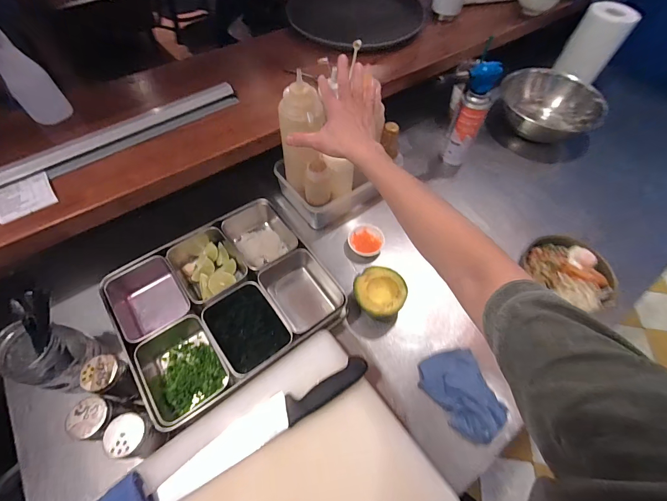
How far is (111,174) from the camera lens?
0.535 metres

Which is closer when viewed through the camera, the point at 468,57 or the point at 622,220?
the point at 468,57

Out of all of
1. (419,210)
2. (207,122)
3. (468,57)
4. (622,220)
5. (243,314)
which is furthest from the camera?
(622,220)

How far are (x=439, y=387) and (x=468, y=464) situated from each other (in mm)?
105

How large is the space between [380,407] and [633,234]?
909 mm

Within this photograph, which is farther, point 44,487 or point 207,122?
point 207,122

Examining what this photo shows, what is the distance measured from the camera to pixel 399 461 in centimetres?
43.1

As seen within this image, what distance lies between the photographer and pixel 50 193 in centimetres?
49.7

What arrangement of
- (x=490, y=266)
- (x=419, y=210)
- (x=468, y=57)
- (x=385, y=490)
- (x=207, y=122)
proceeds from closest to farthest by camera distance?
(x=490, y=266)
(x=419, y=210)
(x=385, y=490)
(x=207, y=122)
(x=468, y=57)

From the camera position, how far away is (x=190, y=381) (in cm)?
49.6

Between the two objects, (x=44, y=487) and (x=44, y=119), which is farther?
(x=44, y=119)

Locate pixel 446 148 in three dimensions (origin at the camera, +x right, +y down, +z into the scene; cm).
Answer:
(27.6, -24.9, 78.0)

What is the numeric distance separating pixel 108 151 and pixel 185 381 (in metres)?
0.420

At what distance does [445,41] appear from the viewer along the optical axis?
0.799 metres

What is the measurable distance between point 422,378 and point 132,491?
1.393 feet

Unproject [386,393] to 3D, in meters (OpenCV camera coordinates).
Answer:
(0.088, 0.235, 0.522)

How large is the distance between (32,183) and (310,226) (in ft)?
1.524

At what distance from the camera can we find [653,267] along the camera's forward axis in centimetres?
84.1

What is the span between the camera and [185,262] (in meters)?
0.626

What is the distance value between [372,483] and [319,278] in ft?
1.080

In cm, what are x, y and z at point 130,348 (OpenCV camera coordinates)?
(-30.6, 14.8, 48.0)

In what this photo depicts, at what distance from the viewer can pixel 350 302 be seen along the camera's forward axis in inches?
23.43

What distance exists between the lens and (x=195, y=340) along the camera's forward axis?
1.799 ft
